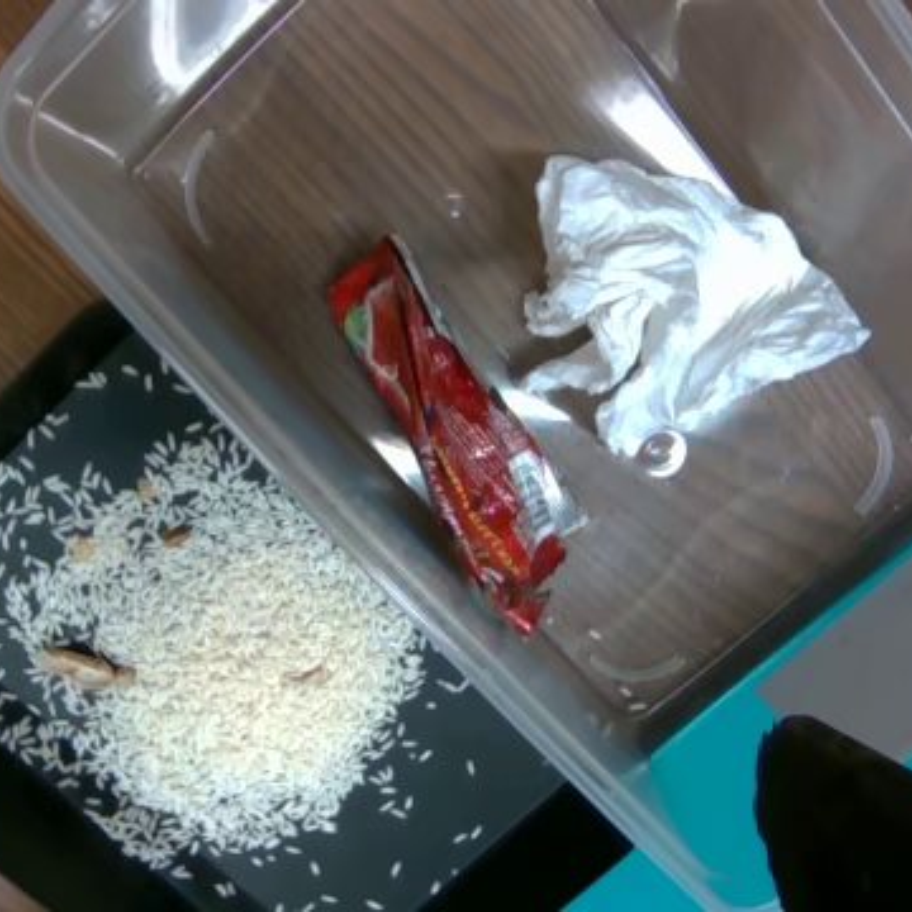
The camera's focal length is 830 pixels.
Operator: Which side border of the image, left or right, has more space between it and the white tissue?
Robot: Left
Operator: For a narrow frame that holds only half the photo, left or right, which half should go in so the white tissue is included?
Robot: Right
